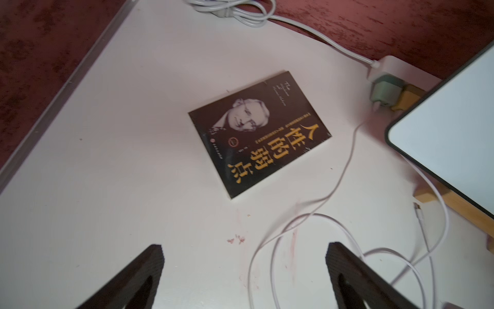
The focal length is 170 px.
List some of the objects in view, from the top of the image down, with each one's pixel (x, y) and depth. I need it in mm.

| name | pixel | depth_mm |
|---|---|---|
| white power strip | [391, 65] | 337 |
| green charger plug | [387, 89] | 342 |
| yellow charger plug | [411, 94] | 339 |
| black book | [248, 134] | 286 |
| white charging cable | [419, 213] | 311 |

